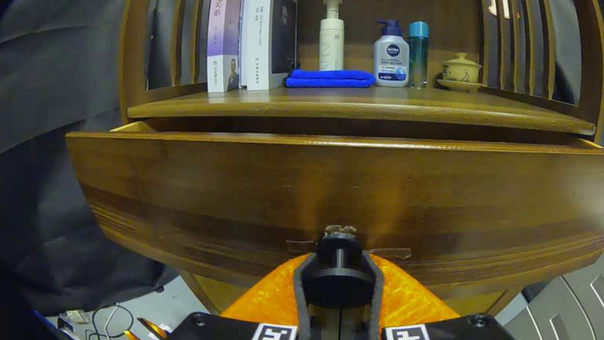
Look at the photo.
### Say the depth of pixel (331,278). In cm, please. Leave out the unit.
11.0

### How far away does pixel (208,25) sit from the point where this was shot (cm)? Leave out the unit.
31.8

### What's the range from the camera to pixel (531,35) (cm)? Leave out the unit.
20.9

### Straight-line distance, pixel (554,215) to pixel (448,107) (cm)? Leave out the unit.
13.2

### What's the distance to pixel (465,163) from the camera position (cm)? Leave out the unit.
11.2

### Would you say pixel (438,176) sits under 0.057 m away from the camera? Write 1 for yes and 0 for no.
0

